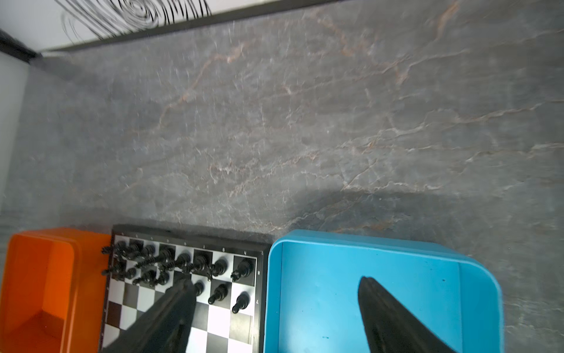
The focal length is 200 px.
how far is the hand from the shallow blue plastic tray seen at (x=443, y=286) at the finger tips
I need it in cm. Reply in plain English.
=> The shallow blue plastic tray lies roughly 20.4 cm from the fingertips.
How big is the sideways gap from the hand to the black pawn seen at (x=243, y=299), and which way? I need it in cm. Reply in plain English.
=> The lateral move that lines the hand up with the black pawn seen at (x=243, y=299) is 3.6 cm left.
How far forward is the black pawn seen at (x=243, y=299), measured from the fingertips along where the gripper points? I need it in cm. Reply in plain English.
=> Looking down the gripper's axis, the fingertips are behind the black pawn seen at (x=243, y=299) by 9.0 cm.
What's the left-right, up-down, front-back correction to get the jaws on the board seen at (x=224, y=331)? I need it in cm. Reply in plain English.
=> For the tool tip to get to the board, move it 6.3 cm left, 18.9 cm down and 7.8 cm forward.
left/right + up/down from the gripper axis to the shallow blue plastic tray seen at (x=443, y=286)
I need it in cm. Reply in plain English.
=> In the end effector's frame, pointing the fingers straight at the shallow blue plastic tray seen at (x=443, y=286) calls for a shift of 16.9 cm right and 9.3 cm down.
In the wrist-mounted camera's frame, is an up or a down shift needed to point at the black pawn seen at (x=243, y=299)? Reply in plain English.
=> In the wrist camera image, pointing straight at the black pawn seen at (x=243, y=299) requires the gripper to move down.
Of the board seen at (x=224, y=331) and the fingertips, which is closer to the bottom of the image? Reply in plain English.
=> The board seen at (x=224, y=331) is nearer the bottom of the image than the fingertips.
